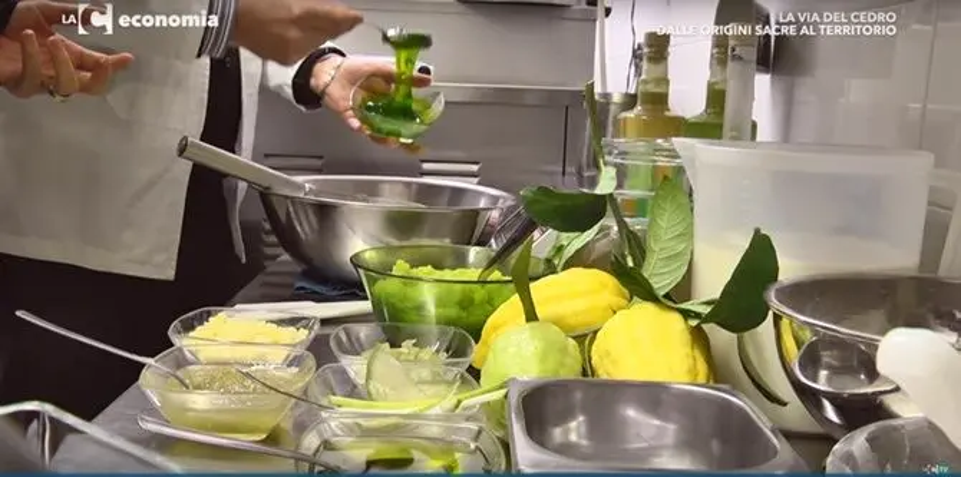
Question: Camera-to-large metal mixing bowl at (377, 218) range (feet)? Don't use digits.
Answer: seven feet

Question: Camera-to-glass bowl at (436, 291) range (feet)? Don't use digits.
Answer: six feet

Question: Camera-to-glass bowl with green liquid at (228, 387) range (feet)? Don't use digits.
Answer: five feet

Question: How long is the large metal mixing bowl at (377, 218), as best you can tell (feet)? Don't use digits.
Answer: one foot

